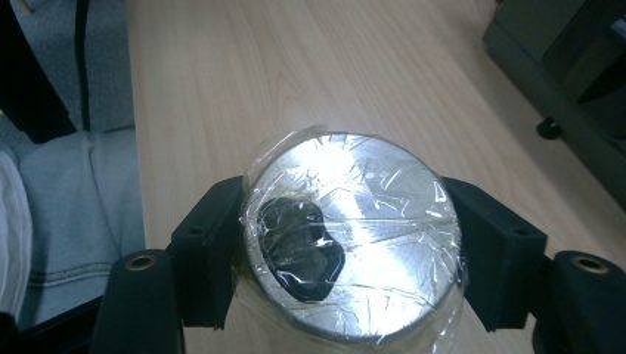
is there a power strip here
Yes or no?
No.
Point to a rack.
Not in frame.
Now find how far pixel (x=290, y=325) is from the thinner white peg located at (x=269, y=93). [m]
Not in the image.
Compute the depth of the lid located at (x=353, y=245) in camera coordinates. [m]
0.078
